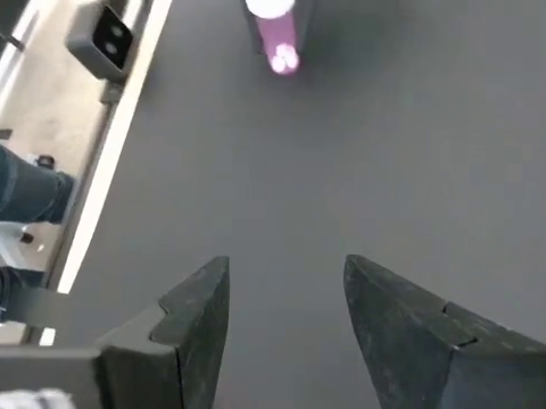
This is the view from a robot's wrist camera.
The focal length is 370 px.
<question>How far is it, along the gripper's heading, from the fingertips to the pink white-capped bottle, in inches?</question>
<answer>6.8in</answer>
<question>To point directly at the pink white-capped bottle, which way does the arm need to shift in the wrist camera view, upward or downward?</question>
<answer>Up</answer>
